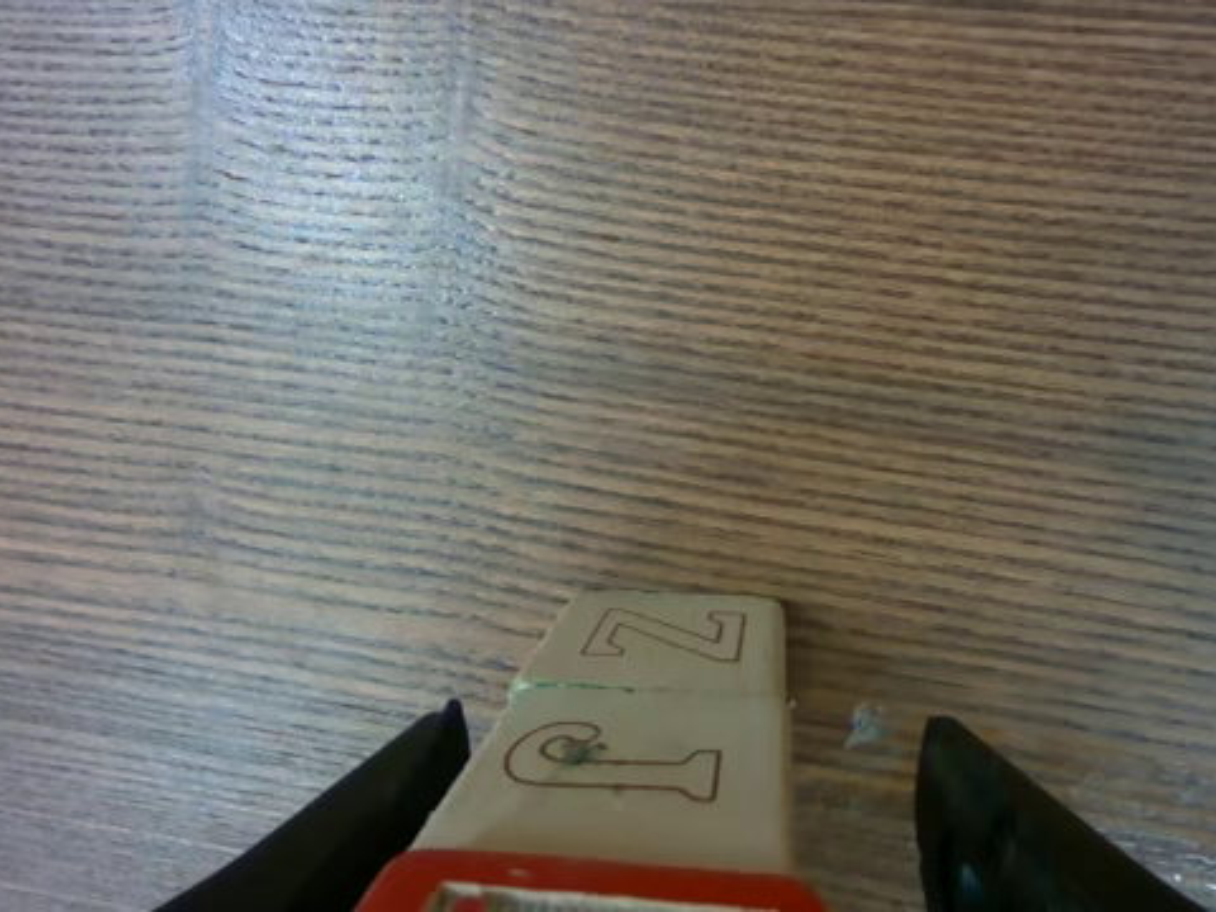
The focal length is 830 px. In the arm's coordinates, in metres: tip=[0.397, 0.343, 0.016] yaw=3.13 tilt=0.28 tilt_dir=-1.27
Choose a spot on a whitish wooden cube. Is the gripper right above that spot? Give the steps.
Whitish wooden cube: pixel (639, 642)
Spot straight below the gripper: (707, 664)
Gap right in the picture ~ -0.007 m
Gap up in the picture ~ 0.011 m
Picture right, in the arm's axes = (cos(yaw), sin(yaw)) = (cos(3.13), sin(3.13)) = (-1.000, 0.012)
Picture up, in the arm's axes = (-sin(yaw), cos(yaw)) = (-0.012, -1.000)
Move = gap right * picture right + gap up * picture up = -0.007 * (-1.000, 0.012) + 0.011 * (-0.012, -1.000) = (0.007, -0.011) m
New position = tip + move = (0.397, 0.343) + (0.007, -0.011) = (0.404, 0.332) m
Distance to move = sqrt(0.007**2 + (-0.011)**2) = 0.013 m
Lined up (within 0.02 m)? 0.013 < 0.02, so yes
